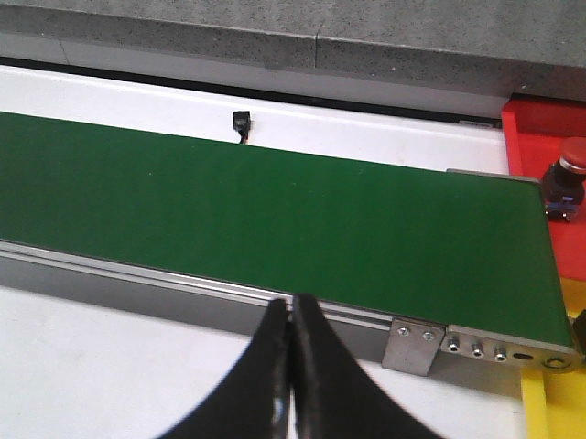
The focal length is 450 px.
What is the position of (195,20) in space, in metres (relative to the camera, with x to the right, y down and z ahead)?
(-0.111, -0.221, 0.532)

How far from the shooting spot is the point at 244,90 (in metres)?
0.593

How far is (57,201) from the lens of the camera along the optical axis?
373 millimetres

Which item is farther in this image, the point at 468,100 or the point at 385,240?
the point at 468,100

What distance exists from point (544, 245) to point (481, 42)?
0.846 feet

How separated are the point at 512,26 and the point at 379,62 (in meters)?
0.157

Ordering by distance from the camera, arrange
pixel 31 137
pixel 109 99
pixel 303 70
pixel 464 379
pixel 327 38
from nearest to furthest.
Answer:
pixel 464 379, pixel 31 137, pixel 327 38, pixel 303 70, pixel 109 99

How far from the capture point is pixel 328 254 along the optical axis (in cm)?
32.9

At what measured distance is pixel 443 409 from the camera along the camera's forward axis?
32.0 centimetres

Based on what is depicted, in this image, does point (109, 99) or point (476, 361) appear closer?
point (476, 361)

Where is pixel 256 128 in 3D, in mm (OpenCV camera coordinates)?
(-41, -98, 549)

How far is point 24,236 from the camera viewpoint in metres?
0.349

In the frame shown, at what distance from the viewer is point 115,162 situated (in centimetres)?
40.4

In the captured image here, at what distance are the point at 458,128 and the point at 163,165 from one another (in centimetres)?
34.8

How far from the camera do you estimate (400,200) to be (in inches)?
14.30

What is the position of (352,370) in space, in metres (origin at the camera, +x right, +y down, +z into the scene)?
(0.011, 0.028, 0.079)

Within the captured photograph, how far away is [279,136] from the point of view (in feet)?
1.766

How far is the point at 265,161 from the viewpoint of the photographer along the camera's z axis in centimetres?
39.8

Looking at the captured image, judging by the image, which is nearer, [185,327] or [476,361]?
[476,361]

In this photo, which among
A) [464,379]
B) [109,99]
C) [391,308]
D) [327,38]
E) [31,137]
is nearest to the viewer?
[391,308]

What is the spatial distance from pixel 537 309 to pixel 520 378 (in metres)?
0.049

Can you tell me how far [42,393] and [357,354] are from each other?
23.5 centimetres

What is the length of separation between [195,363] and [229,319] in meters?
0.042
